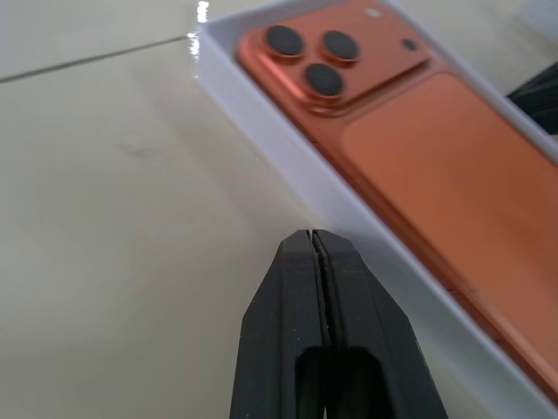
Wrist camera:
Question: Report the depth value at pixel column 97, row 55. [meters] Round it. Just the number.
Answer: 0.12

Question: Could you check which is nearer to the camera, pixel column 517, row 156 or pixel column 504, row 278?
Answer: pixel column 504, row 278

Question: distance pixel column 97, row 55 and pixel column 347, row 168
[meters] Round it. Just the number.
Answer: 0.09

Question: In this picture, how far from the camera is pixel column 347, row 168 in meters? Round it. Just the number.
Answer: 0.10

Question: Give me the range from the camera to pixel column 502, row 131. [meters] Round it. Just the number.
Answer: 0.13

